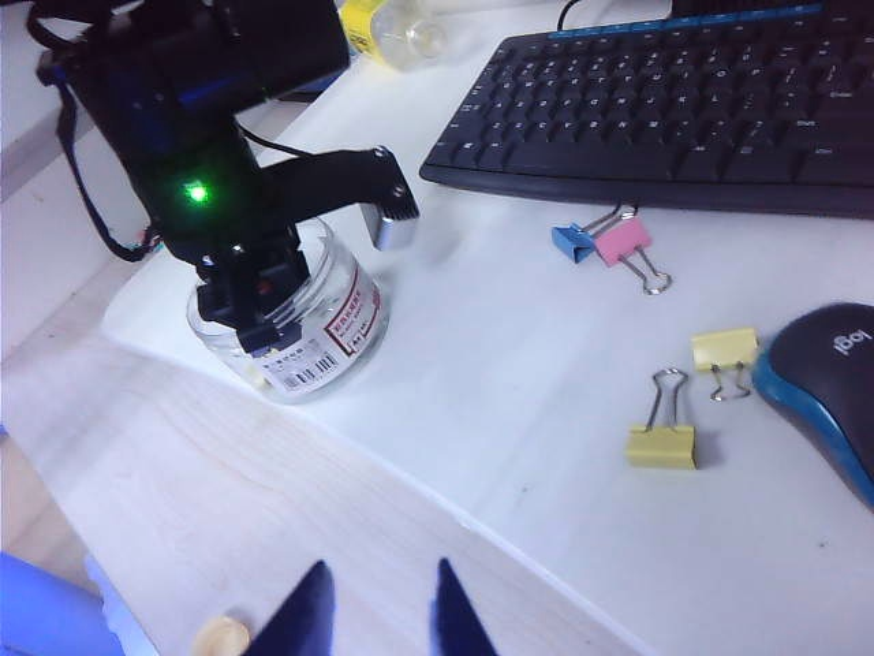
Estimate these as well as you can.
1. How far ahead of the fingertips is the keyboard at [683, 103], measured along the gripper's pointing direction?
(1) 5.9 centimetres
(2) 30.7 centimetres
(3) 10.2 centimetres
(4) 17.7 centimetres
(2)
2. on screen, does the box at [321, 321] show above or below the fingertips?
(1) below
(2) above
(2)
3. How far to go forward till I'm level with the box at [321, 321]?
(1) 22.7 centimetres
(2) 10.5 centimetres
(1)
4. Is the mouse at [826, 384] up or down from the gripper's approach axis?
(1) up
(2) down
(2)
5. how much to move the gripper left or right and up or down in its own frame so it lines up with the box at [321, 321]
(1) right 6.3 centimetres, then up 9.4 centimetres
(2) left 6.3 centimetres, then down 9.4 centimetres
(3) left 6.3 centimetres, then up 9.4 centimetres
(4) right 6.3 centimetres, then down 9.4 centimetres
(2)
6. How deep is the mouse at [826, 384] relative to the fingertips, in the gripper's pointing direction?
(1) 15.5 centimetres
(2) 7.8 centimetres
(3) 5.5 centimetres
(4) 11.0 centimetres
(4)
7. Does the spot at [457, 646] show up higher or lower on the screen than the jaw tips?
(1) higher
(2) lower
(2)
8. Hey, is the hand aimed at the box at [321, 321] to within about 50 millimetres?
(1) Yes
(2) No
(2)
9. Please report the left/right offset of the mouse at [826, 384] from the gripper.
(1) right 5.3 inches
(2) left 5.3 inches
(1)
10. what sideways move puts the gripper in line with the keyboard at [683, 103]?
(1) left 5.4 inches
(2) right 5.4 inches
(2)
